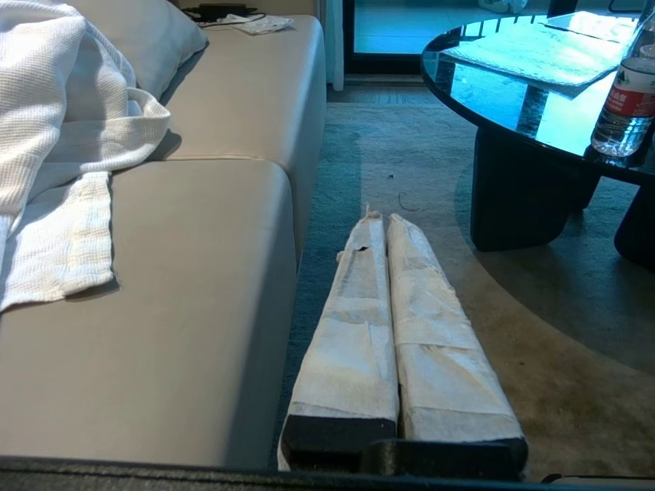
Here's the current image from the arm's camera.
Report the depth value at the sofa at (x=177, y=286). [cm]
44.9
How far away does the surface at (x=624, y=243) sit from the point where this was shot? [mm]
1095
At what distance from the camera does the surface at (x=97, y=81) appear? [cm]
63.3
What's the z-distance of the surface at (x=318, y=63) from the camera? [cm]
112.5
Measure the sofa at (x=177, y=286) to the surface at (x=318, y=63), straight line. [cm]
85.2
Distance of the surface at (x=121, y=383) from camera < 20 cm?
no
